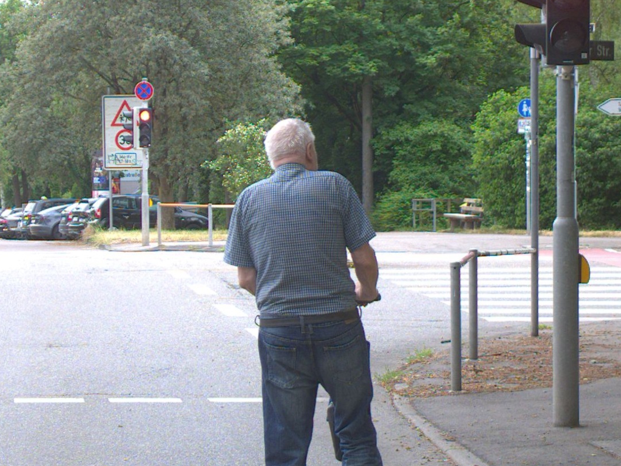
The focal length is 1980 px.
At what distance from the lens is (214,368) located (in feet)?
55.9

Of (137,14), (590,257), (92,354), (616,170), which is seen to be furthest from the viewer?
(137,14)

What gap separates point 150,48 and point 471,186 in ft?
42.9

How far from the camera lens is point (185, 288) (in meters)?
26.1

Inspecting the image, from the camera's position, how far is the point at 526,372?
16540mm

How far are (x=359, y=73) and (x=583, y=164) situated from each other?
1747 cm

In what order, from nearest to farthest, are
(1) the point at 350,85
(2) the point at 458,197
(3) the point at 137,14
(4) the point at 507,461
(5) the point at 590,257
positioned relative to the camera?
(4) the point at 507,461
(5) the point at 590,257
(3) the point at 137,14
(2) the point at 458,197
(1) the point at 350,85

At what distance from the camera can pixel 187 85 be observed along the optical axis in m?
51.1

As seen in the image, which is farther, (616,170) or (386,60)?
(386,60)

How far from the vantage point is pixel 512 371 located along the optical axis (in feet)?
53.9

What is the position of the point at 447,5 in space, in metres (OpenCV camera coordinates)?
(4.28, -7.06, 62.03)

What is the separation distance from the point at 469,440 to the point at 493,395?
2390mm

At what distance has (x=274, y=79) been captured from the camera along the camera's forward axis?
5241 centimetres

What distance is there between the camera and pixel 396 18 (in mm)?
60574

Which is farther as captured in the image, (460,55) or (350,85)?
(350,85)

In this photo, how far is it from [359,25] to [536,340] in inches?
1679

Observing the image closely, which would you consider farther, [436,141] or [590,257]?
[436,141]

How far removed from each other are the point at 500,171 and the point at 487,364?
32490 mm

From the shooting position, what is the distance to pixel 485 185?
60.2 meters

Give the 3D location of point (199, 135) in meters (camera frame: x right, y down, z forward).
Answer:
(-2.97, -2.59, 52.73)

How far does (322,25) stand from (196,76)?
1076cm

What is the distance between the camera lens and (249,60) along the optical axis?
172 feet

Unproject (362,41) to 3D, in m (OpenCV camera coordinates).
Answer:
(1.59, -5.82, 60.72)
